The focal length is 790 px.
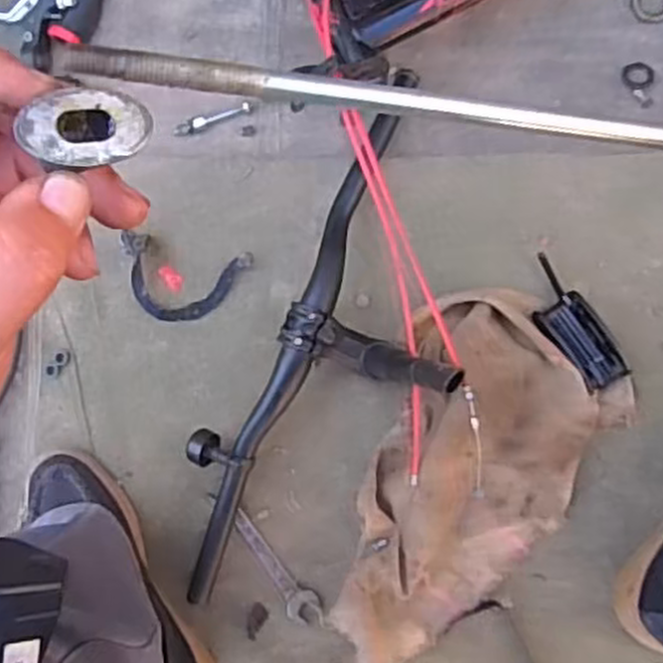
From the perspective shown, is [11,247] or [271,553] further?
[271,553]

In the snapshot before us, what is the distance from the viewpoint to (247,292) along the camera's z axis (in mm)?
764

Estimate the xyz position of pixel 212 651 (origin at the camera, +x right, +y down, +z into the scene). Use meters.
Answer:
(-0.112, 0.295, 0.740)

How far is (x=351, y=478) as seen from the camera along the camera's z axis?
2.441 ft

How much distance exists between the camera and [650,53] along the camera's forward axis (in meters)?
0.77

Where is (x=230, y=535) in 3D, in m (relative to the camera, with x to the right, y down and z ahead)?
(-0.097, 0.191, 0.748)

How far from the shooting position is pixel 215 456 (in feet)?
2.37

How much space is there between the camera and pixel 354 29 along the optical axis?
0.67 m

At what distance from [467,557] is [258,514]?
0.623 feet

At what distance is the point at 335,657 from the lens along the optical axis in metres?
0.73

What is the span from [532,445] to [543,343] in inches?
3.51

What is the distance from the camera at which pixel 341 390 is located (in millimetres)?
759

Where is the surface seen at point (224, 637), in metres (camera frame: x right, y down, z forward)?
(-0.101, 0.282, 0.741)

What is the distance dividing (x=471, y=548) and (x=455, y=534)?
20 millimetres

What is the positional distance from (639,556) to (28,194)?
692mm

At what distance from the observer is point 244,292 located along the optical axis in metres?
0.76

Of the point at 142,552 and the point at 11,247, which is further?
the point at 142,552

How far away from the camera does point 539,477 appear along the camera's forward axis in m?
0.73

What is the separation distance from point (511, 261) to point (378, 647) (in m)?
0.36

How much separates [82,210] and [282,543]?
59.0cm
